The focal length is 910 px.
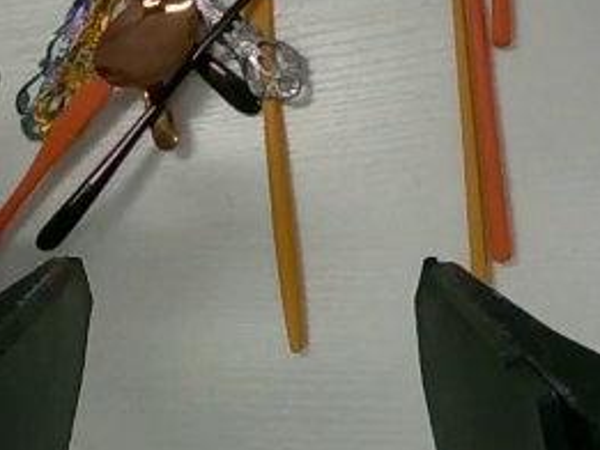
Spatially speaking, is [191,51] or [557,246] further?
[191,51]

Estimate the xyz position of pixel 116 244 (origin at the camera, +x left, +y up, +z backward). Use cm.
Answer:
(8.1, -0.8, -39.7)

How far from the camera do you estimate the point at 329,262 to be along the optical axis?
0.370 metres

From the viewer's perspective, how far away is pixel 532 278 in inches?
13.72

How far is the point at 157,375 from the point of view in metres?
0.386

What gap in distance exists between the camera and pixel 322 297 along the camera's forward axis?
37.0 centimetres

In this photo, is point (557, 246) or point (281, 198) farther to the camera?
point (281, 198)

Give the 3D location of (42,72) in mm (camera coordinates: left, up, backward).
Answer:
(119, 71, -409)

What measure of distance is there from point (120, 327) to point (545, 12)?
219 millimetres

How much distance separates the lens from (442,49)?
0.365m

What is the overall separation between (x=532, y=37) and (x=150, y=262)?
0.601 feet

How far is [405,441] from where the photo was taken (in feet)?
1.169

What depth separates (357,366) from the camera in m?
0.364

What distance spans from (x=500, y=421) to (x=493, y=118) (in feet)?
0.879

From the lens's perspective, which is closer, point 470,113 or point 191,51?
point 470,113

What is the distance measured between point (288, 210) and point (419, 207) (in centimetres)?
5.3

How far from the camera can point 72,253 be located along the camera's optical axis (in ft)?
1.318
